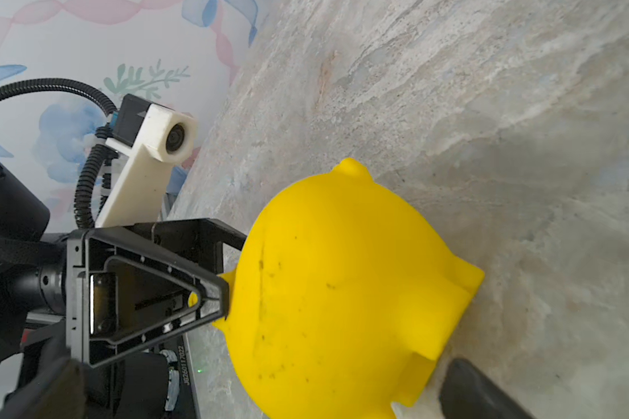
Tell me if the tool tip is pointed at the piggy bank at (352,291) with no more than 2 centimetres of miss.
No.
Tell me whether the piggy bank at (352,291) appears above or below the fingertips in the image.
Above.
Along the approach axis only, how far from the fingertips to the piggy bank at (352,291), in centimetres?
Roughly 4.8 centimetres.
